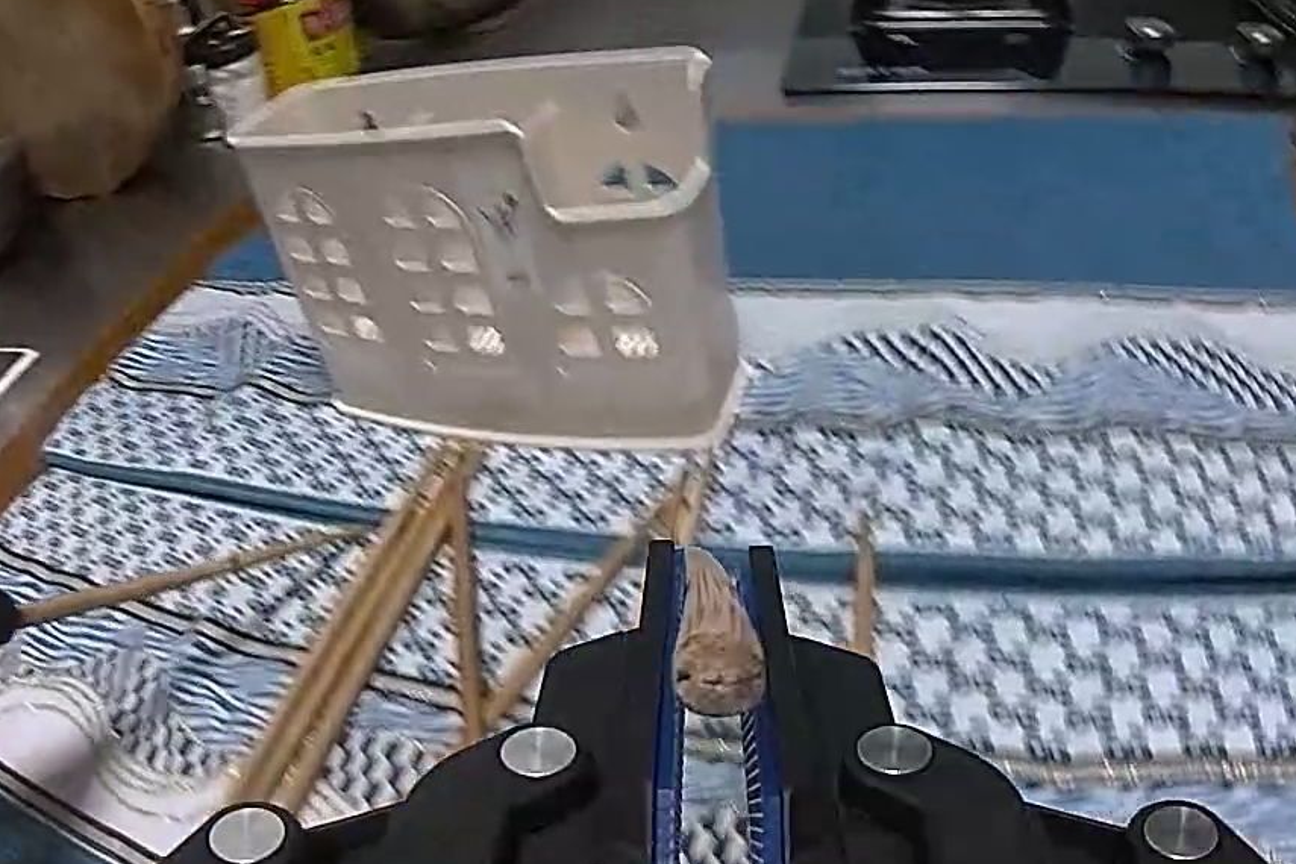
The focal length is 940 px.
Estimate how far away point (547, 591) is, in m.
0.324
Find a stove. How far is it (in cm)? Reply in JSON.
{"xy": [940, 8], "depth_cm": 81.5}
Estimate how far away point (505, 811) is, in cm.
7.0
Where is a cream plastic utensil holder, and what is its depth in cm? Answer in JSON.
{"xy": [502, 241], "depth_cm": 32.7}
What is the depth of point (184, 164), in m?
0.820
